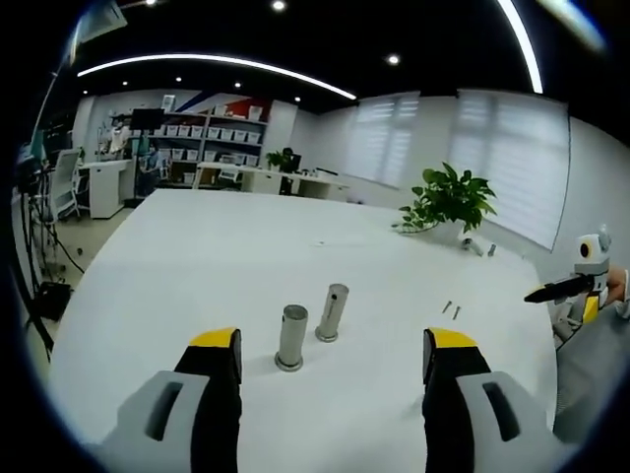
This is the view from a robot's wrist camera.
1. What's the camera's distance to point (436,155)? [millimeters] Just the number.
2481
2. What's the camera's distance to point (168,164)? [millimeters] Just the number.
3116
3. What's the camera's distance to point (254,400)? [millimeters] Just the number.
121
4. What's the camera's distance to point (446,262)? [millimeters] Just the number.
581
